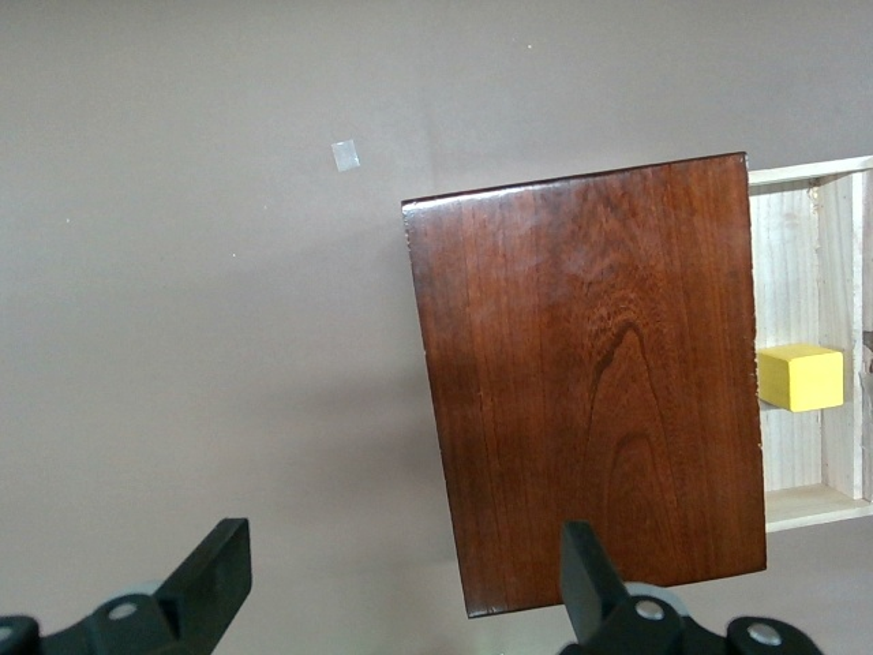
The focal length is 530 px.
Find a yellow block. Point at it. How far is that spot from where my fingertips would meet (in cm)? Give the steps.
Where the fingertips would meet: pixel (407, 533), depth ~ 16.4 cm
Yellow block: pixel (798, 374), depth ~ 45.6 cm
Ahead = object depth - fingertip depth = 45.6 - 16.4 = 29.2 cm
Right of the fingertips ~ 32.2 cm
Down from the fingertips ~ -2.6 cm
Total distance = sqrt(ahead**2 + right**2 + down**2) = sqrt(29.2**2 + 32.2**2 + (-2.6)**2) = 43.5 cm
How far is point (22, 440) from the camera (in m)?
0.608
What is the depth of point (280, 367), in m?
0.606
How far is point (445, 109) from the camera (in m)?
0.567
